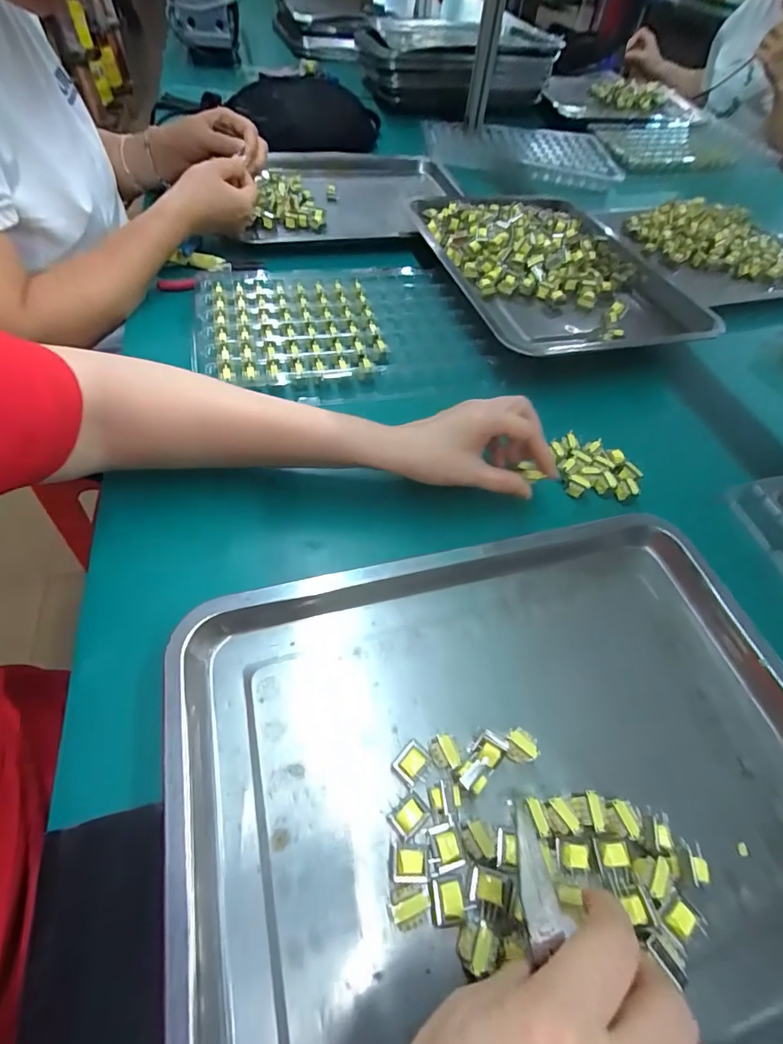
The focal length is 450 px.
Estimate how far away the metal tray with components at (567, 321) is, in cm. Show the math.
Endpoints: (412, 205), (723, 331)
Actual size ≈ 42.3 cm
Size in the image = √((723 − 412)² + (331 − 205)²) = 336 px
Depth = focal length × actual size ÷ size in the image = 450 × 42.3 ÷ 336 = 56.7 cm
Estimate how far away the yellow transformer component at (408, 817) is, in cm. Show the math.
Endpoints: (423, 803), (394, 832)
Actual size ≈ 2.2 cm
Size in the image = √((423 − 394)² + (832 − 803)²) = 41 px
Depth = focal length × actual size ÷ size in the image = 450 × 2.2 ÷ 41 = 24.1 cm
